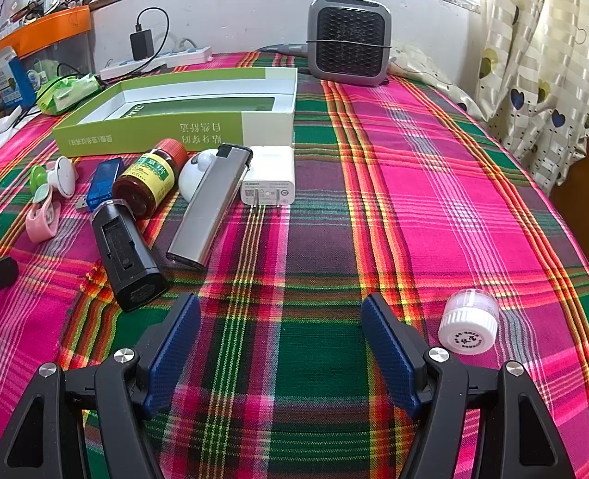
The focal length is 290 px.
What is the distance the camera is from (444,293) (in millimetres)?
131

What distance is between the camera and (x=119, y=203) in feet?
0.46

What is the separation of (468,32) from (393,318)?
746 mm

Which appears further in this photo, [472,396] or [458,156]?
[458,156]

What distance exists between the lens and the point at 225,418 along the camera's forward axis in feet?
0.29

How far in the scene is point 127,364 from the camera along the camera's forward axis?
0.07 metres

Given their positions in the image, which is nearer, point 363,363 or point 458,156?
point 363,363

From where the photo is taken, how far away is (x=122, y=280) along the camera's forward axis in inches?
4.25

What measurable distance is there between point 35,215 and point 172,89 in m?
0.24

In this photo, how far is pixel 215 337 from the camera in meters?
0.11

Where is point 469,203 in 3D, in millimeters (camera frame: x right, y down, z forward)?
(133, -25, 185)

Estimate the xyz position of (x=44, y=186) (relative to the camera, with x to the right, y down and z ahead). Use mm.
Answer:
(-185, -37, 148)

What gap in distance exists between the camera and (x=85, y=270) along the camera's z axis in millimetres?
129

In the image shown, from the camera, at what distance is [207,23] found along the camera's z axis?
0.50m

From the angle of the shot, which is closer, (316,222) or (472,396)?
(472,396)

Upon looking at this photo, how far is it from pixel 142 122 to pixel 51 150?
16.9 centimetres

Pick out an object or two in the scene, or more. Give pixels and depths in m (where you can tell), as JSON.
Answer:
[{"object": "small grey heater", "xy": [348, 41], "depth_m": 0.311}, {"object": "dotted curtain", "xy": [559, 30]}, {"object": "black charger", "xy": [141, 39], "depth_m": 0.420}, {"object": "plaid cloth", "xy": [442, 173], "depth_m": 0.208}, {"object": "white power strip", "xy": [160, 59], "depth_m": 0.444}]

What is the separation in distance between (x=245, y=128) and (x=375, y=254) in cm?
12.9
